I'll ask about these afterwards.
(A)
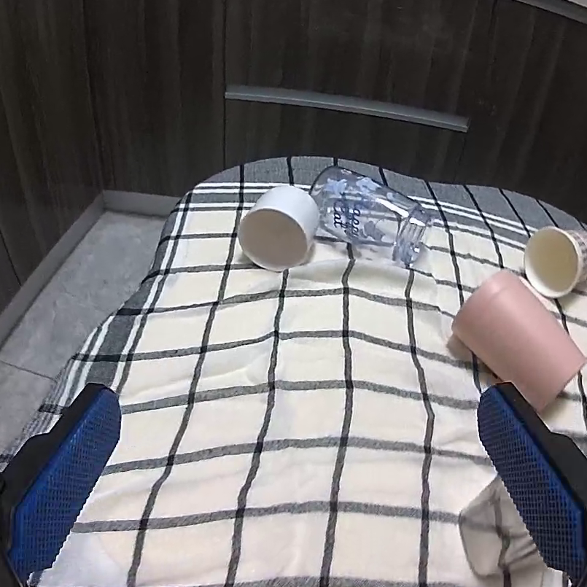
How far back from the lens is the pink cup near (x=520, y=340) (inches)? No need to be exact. Approx. 12 inches
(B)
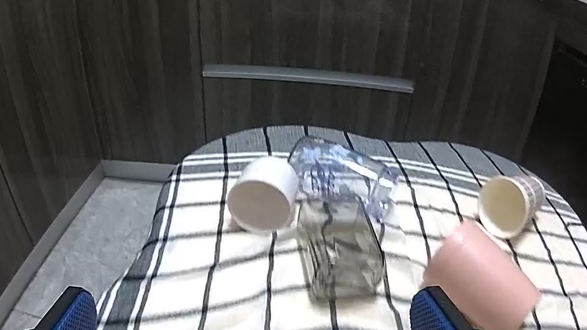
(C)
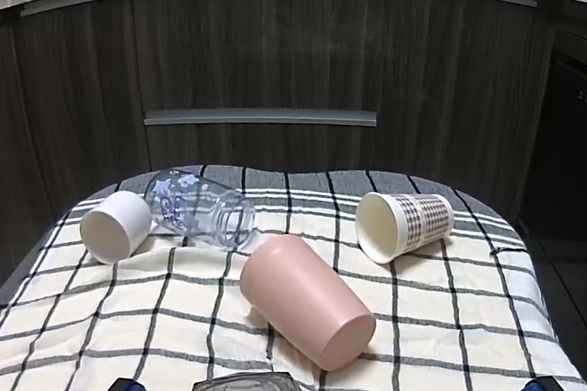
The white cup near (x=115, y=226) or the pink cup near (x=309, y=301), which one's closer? The pink cup
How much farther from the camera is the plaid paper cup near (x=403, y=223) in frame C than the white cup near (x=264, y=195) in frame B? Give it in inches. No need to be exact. 3 inches
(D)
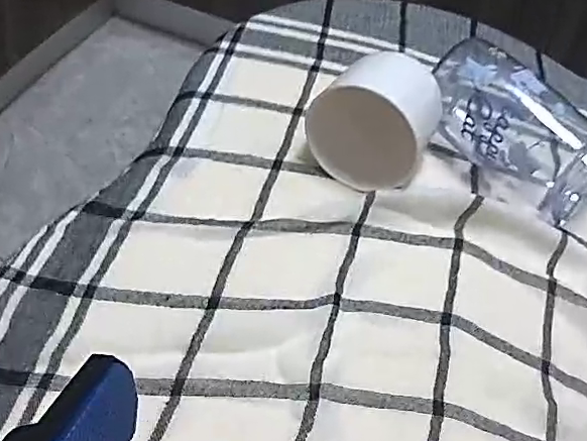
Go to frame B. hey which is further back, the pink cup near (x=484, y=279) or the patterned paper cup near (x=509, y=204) The patterned paper cup
